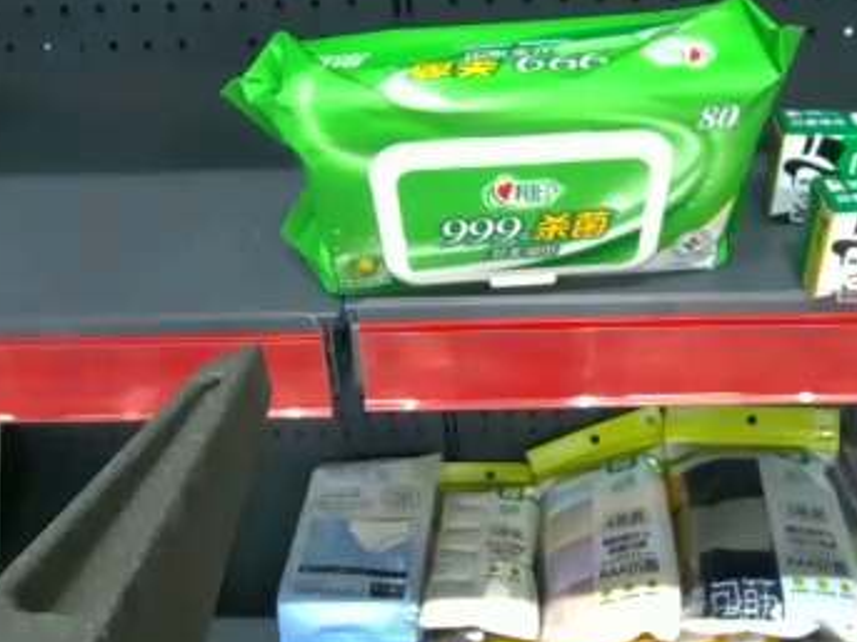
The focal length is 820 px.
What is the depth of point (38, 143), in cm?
49.8
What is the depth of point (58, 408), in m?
0.374
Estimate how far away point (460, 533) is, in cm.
73.0
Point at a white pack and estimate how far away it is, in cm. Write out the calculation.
Position in the image: (483, 550)
Edge pixels: (434, 548), (536, 553)
Size in the image = sqrt((536 - 434)**2 + (553 - 548)**2) = 102 px
True size ~ 9.0 cm
Distance = focal length * true size / size in the image = 820 * 9.0 / 102 = 72.4 cm
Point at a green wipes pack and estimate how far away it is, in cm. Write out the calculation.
Position in the image: (523, 151)
Edge pixels: (509, 24), (530, 283)
Size in the image = sqrt((530 - 509)**2 + (283 - 24)**2) = 260 px
True size ~ 10.1 cm
Distance = focal length * true size / size in the image = 820 * 10.1 / 260 = 31.9 cm
